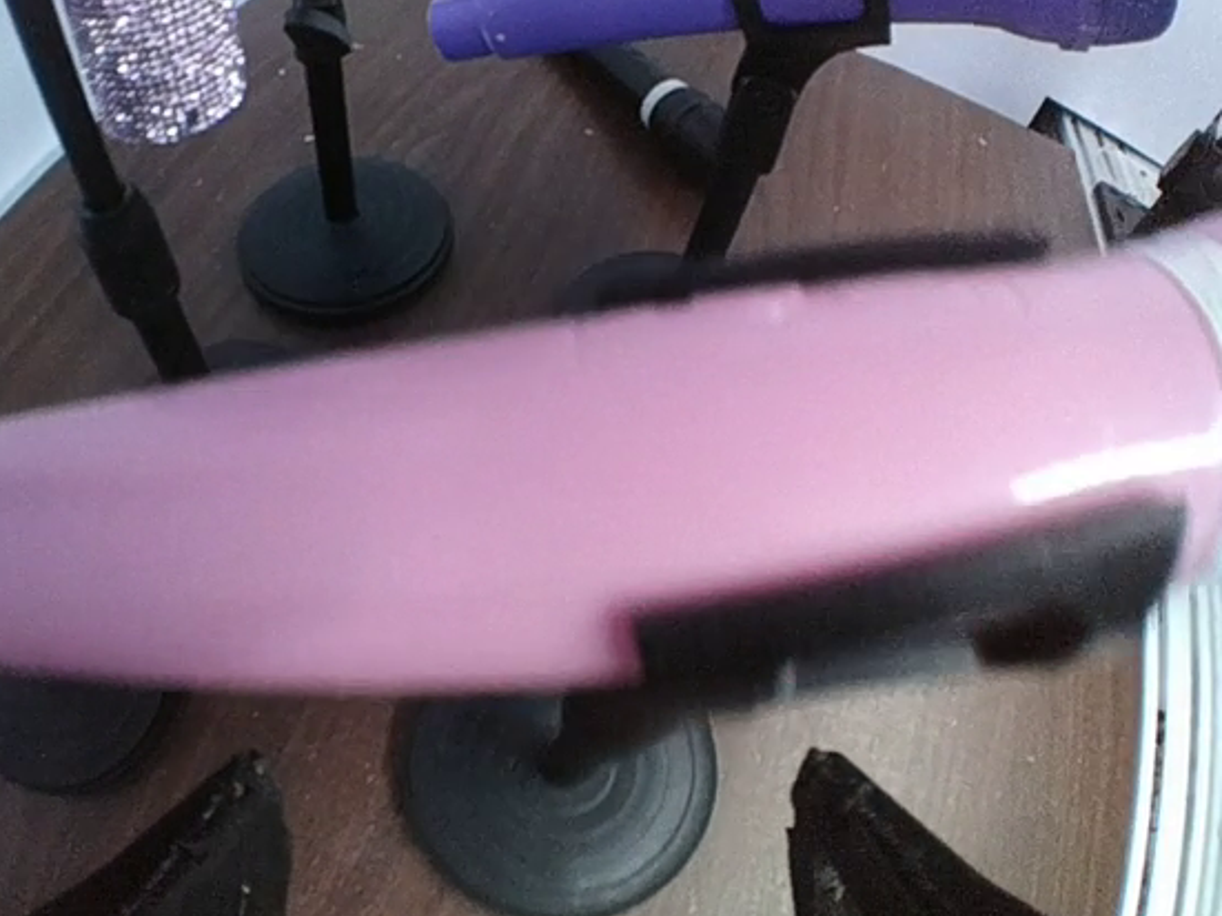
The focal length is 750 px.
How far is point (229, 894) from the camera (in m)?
0.07
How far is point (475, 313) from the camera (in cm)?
35.9
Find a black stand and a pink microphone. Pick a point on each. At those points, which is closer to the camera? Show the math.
Black stand: pixel (347, 236), depth ≈ 35.4 cm
Pink microphone: pixel (819, 451), depth ≈ 5.1 cm
Compare the depths: 5.1 < 35.4
Answer: pink microphone
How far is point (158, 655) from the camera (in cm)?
6.3
